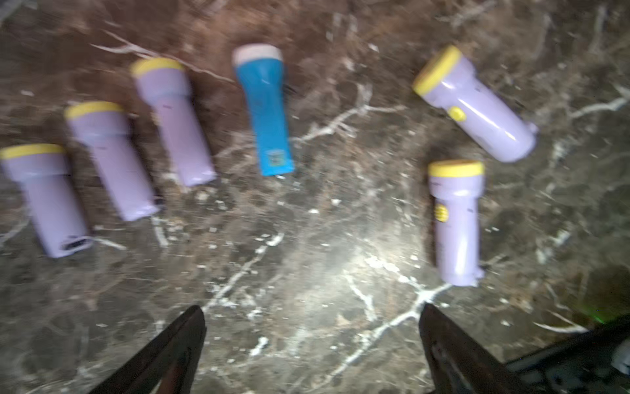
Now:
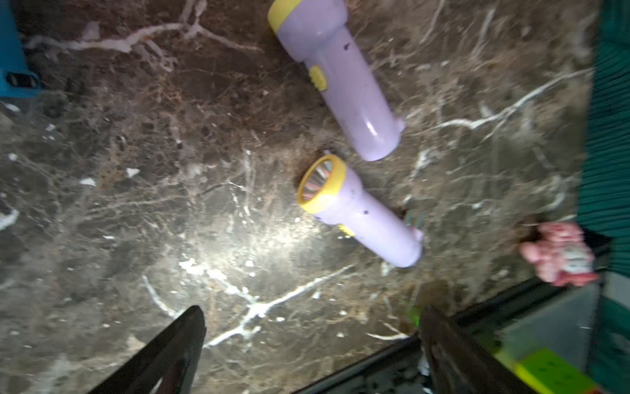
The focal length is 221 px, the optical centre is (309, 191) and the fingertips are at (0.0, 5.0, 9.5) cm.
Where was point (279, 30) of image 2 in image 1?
[425, 94]
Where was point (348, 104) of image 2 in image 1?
[486, 125]
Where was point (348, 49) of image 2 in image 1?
[481, 90]
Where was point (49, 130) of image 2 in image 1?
[296, 185]
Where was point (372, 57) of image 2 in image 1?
[490, 84]
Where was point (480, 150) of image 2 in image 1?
[626, 127]
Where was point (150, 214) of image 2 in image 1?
[346, 227]
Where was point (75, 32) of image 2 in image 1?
[306, 130]
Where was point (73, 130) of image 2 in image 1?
[306, 183]
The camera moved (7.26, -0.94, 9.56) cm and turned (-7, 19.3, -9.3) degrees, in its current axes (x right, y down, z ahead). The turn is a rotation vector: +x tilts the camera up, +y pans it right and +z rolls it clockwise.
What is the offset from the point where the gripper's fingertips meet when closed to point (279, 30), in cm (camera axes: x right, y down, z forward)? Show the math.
In image 1: (425, 94)
Lens distortion: small
With the camera's turn undone = (425, 94) rotated by (7, -19.3, 9.3) degrees = (360, 87)
Parallax in x = 360 - 279 = 81 px
Pixels from centre = 360 - 309 = 51 px
Depth = (focal length · move right - pixels from centre · move ahead) / parallax = (221 · 7.26 - 51 · 9.56) / 81 = (1604.46 - 487.56) / 81 = 1116.9 / 81 = 13.8 cm
Right of the camera ≈ -1.9 cm
Down from the camera ≈ -9.4 cm
From the fingertips = (right, down, depth) - fingertips = (-1.9, -9.4, 13.8) - (0.0, 5.0, 9.5) = (-1.9, -14.4, 4.3) cm
Would the fingertips close on that exact spot? no
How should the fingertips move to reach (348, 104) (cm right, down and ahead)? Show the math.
In image 1: (486, 125)
Lens distortion: small
With the camera's turn undone = (486, 125) rotated by (7, -19.3, 9.3) degrees = (399, 130)
Parallax in x = 399 - 348 = 51 px
Pixels from centre = 399 - 309 = 90 px
Depth = (focal length · move right - pixels from centre · move ahead) / parallax = (221 · 7.26 - 90 · 9.56) / 51 = (1604.46 - 860.4) / 51 = 744.06 / 51 = 14.6 cm
Right of the camera ≈ 2.6 cm
Down from the camera ≈ -5.3 cm
From the fingertips = (right, down, depth) - fingertips = (2.6, -5.3, 14.6) - (0.0, 5.0, 9.5) = (2.6, -10.3, 5.1) cm
Would the fingertips close on that exact spot? no
